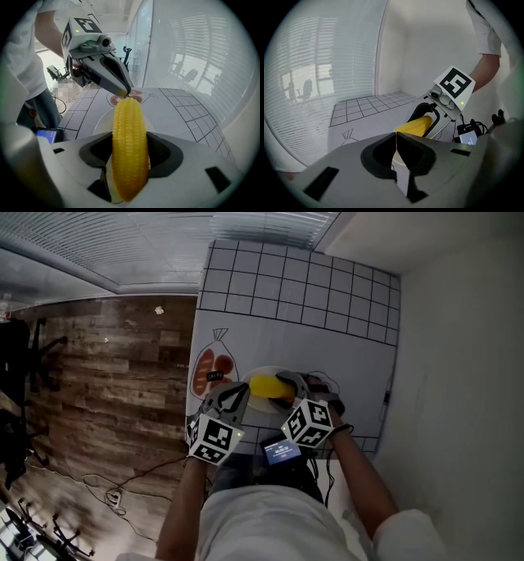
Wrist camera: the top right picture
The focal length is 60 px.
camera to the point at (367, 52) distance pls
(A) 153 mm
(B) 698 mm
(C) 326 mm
(C)
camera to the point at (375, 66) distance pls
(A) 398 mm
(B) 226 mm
(A)
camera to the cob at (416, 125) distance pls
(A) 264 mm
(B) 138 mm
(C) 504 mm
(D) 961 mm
(B)
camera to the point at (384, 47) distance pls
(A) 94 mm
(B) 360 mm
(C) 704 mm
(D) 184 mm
(B)
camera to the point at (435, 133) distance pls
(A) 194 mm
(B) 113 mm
(B)
